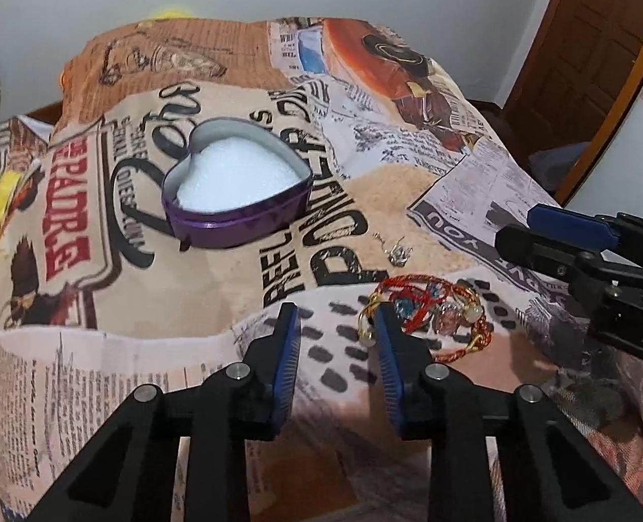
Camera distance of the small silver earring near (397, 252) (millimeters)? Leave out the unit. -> 178
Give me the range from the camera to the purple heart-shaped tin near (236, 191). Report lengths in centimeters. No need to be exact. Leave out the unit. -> 20
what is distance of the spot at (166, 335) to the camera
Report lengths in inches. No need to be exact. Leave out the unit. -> 6
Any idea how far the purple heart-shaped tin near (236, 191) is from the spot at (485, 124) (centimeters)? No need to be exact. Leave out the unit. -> 51
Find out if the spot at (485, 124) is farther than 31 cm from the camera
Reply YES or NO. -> YES
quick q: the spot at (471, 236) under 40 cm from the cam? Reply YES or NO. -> YES
